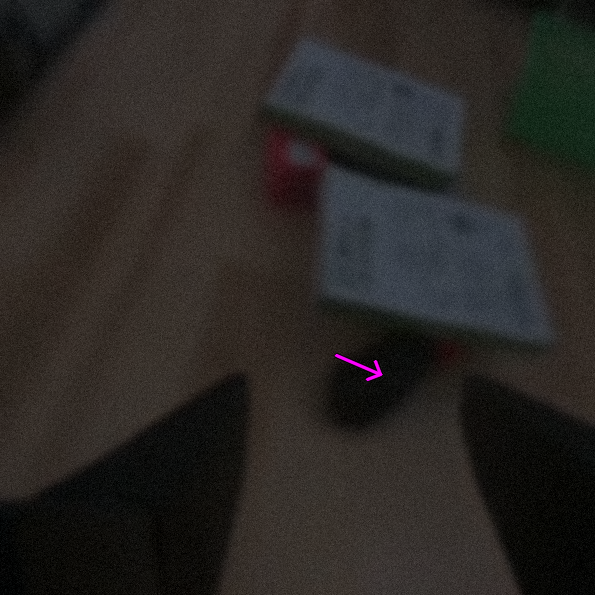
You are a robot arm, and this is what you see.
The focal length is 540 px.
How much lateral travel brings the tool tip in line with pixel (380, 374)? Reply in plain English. My estimate is 2.2 centimetres right.
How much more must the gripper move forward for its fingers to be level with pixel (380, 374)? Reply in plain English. Close to 12.0 centimetres.
